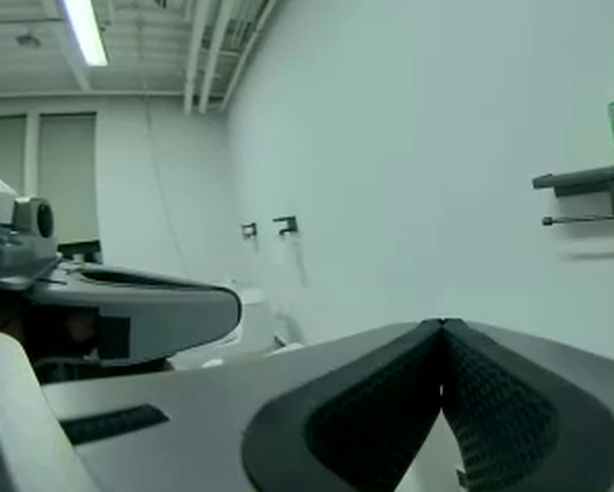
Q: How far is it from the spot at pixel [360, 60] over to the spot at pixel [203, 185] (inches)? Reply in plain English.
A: The spot at pixel [360, 60] and the spot at pixel [203, 185] sit about 132.4 inches from each other.
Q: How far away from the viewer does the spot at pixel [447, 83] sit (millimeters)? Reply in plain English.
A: In camera coordinates, the spot at pixel [447, 83] has a depth of 662 millimeters.
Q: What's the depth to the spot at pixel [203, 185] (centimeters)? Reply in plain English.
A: In camera coordinates, the spot at pixel [203, 185] has a depth of 405.0 centimeters.
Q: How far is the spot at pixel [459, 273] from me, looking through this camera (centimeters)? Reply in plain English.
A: The spot at pixel [459, 273] appears at a camera distance of 79.5 centimeters.
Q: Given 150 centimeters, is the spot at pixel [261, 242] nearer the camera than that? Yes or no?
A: No.
